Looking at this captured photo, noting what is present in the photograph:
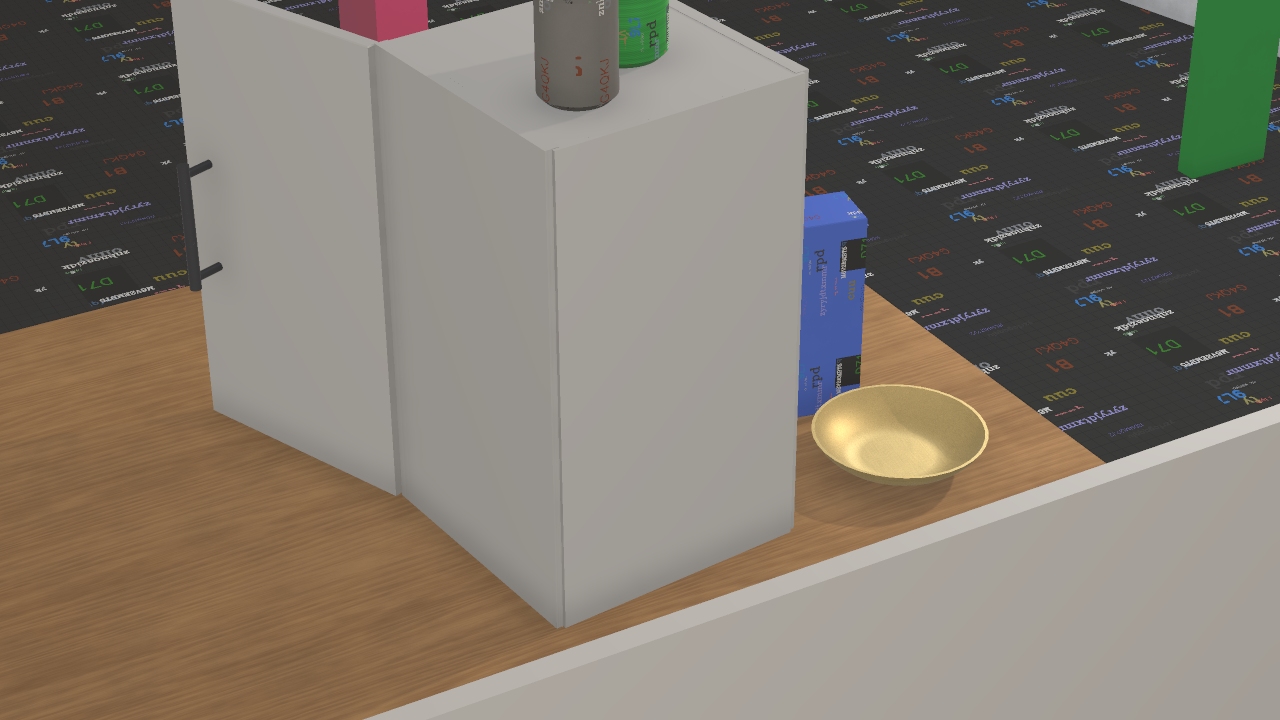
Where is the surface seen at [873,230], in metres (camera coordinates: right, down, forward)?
(0.409, -0.227, 4.414)

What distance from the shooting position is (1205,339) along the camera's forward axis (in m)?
4.082

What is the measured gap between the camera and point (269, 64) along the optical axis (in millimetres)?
2095

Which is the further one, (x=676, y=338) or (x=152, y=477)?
(x=152, y=477)

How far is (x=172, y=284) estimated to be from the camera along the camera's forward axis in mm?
4254

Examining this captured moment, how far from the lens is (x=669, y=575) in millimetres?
2112

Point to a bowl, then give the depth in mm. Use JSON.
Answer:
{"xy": [899, 434], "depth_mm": 2309}

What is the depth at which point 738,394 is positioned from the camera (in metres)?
2.069

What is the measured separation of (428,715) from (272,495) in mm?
680

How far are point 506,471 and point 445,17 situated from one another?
3.305m

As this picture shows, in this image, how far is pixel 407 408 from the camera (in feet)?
7.119

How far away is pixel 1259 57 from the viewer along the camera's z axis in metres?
4.521

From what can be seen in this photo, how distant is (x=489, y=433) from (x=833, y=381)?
413 mm

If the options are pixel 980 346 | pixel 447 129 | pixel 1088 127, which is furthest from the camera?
pixel 1088 127

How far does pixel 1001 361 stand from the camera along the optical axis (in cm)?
402.4

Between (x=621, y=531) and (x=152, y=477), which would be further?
(x=152, y=477)

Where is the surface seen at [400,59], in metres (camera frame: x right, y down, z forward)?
(-0.189, -0.237, 1.986)

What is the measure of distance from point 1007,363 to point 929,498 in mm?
1827
